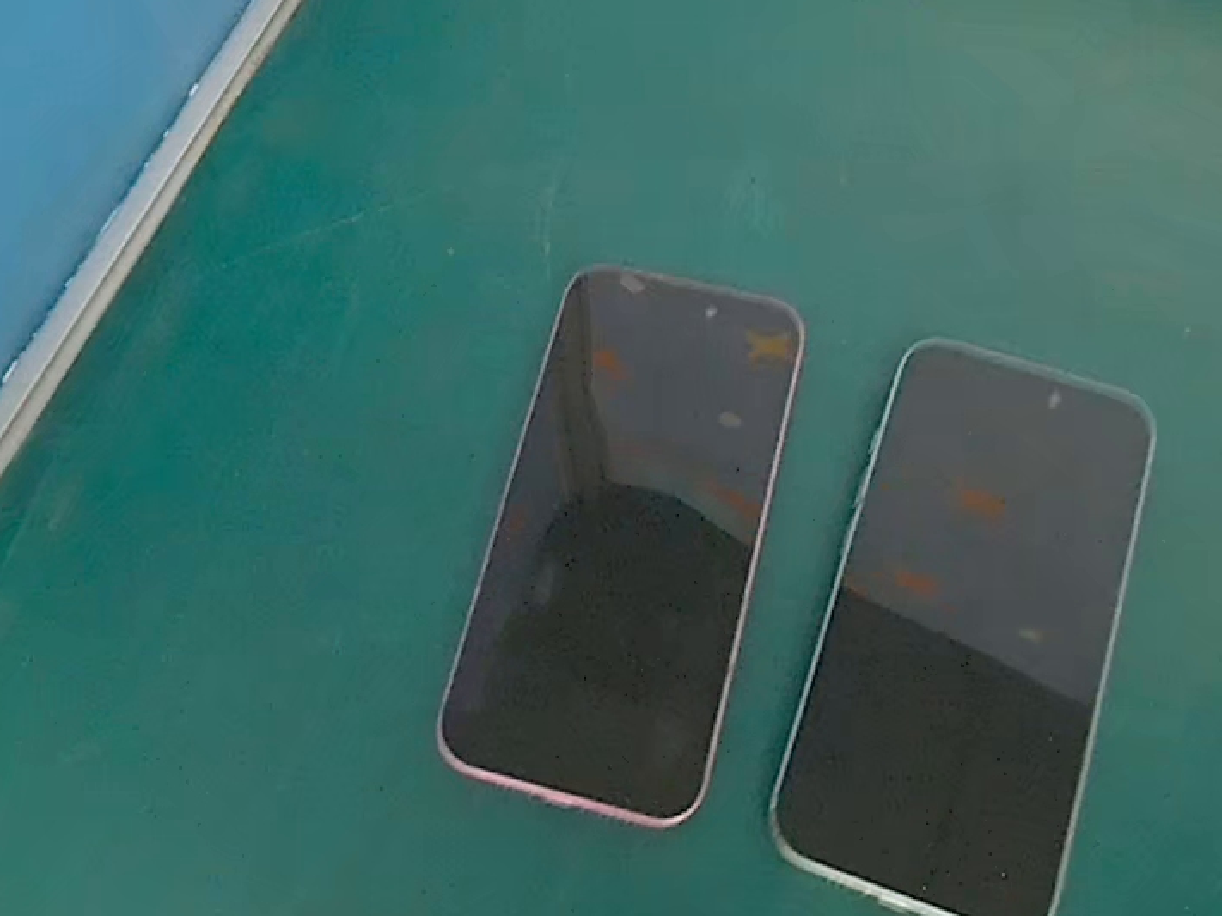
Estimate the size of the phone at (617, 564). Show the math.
Physical size ≈ 14.9 cm
Edge pixels: (561, 803), (684, 281)
Size in the image = √((684 − 561)² + (803 − 281)²) = 536 px
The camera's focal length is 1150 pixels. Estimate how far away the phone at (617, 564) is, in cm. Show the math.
Distance = focal length × physical size / size in the image = 1150 × 14.9 / 536 = 32.0 cm
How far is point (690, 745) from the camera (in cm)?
29.8
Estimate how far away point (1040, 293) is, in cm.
34.5
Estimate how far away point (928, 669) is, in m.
0.301
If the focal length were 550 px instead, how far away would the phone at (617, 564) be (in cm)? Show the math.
Distance = focal length × physical size / size in the image = 550 × 14.9 / 536 = 15.3 cm
